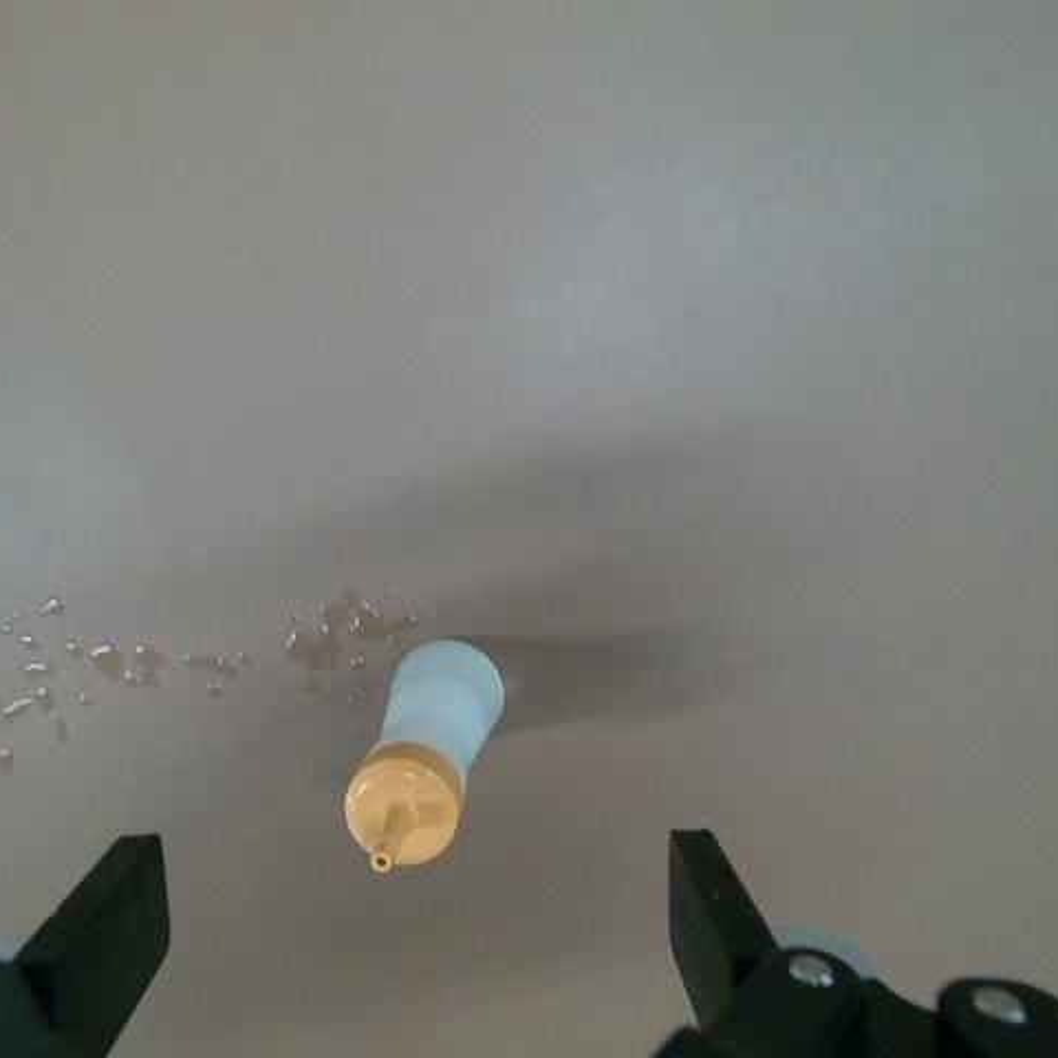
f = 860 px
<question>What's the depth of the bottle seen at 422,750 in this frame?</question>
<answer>About 402 millimeters.</answer>
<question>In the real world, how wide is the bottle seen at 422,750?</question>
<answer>Somewhere near 46 millimeters.</answer>
